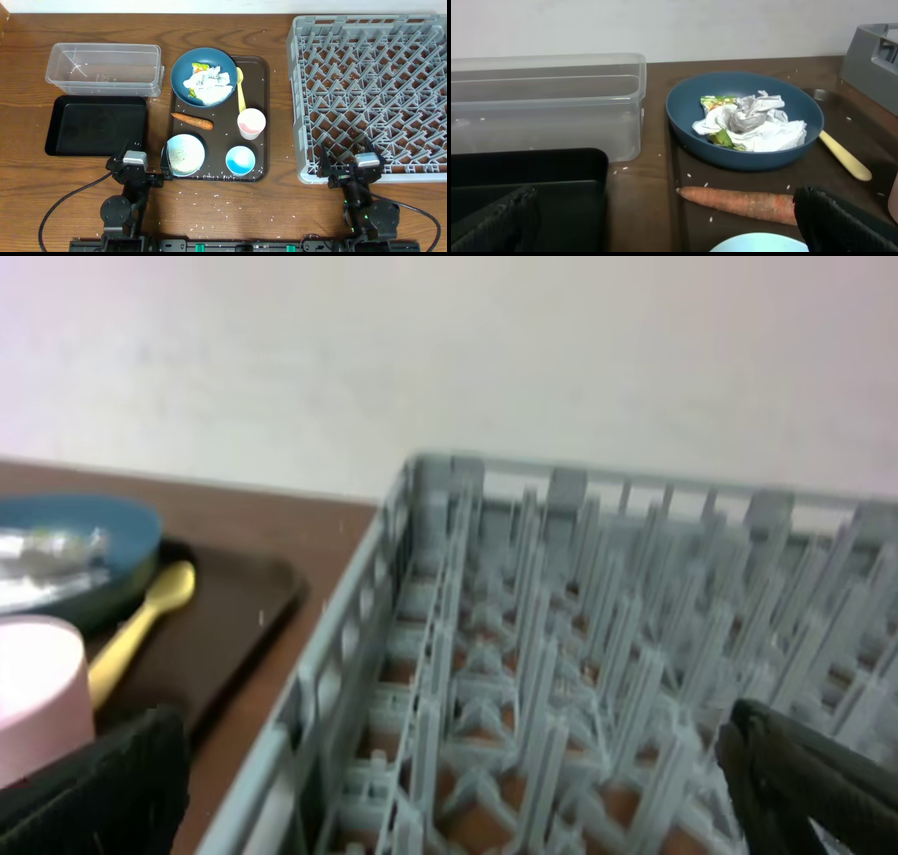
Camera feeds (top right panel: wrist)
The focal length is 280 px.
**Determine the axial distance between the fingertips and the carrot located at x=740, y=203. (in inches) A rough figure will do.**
5 inches

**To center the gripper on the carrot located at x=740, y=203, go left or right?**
right

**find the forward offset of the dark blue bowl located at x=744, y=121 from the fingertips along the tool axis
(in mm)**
223 millimetres

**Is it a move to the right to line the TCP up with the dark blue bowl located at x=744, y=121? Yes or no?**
yes

